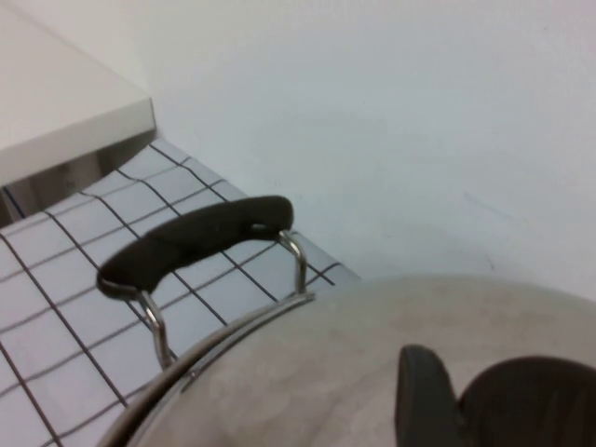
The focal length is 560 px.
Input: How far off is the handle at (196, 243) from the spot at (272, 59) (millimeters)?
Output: It's about 220 millimeters.
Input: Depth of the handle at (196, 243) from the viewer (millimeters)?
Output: It's roughly 207 millimeters from the lens.
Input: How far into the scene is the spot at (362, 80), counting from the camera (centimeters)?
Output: 33 centimeters, roughly.
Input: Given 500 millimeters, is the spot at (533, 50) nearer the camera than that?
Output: Yes.
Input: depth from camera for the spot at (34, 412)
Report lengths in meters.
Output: Maybe 0.33 meters.
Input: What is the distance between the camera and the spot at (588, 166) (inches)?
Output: Roughly 10 inches.
